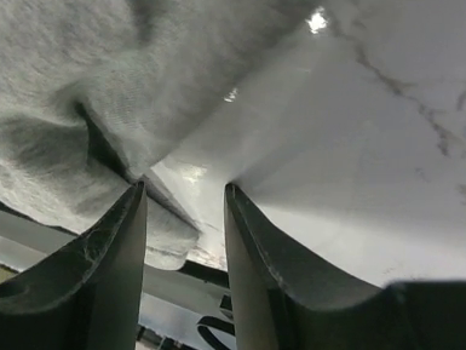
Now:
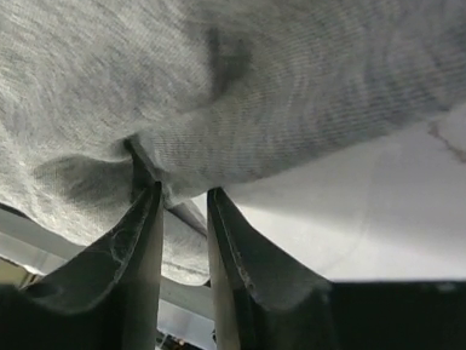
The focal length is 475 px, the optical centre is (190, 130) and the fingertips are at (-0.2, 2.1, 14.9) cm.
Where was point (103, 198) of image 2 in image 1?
[56, 164]
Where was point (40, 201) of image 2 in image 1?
out of view
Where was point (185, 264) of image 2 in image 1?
[157, 245]
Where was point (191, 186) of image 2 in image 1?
[145, 149]
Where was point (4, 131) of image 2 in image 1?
out of view
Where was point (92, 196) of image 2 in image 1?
[44, 162]
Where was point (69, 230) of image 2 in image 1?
[32, 206]
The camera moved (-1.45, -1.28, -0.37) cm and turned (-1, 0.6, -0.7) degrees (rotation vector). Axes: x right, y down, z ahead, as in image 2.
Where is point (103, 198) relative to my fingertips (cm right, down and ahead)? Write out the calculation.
Same point in image 1: (56, 164)
Lens distortion: small
With the camera's turn undone = (56, 164) rotated by (1, -0.6, 0.7) degrees = (50, 154)
Shift in x = 50 - 103 = -53 px
Pixels from centre = 50 - 190 = -140 px
Depth = (focal length × move right - pixels from centre × move ahead) / shift = (475 × (-1.45) - (-140) × (-0.37)) / (-53) = (-688.75 - 51.8) / (-53) = -740.55 / (-53) = 14.0 cm
Right of the camera = (x - centre x) × depth / focal length = (103 - 190) × 14.0 / 475 = -2.6 cm
Down from the camera = (y - centre y) × depth / focal length = (198 - 130) × 14.0 / 475 = 2.0 cm
Offset = (right, down, depth) - fingertips = (-2.6, 2.0, 14.0) - (-0.2, 2.1, 14.9) = (-2.4, -0.1, -0.9) cm
Between the fingers? maybe
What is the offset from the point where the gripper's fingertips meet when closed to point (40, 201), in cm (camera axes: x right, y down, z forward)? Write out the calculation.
Same point in image 1: out of view, so can't triangulate
Depth ≈ 15.6 cm
Right of the camera = (x - centre x) × depth / focal length = (40 - 190) × 15.6 / 475 = -4.9 cm
Down from the camera = (y - centre y) × depth / focal length = (201 - 130) × 15.6 / 475 = 2.3 cm
Offset = (right, down, depth) - fingertips = (-4.9, 2.3, 15.6) - (-0.2, 2.1, 14.9) = (-4.7, 0.2, 0.7) cm
Between the fingers? maybe
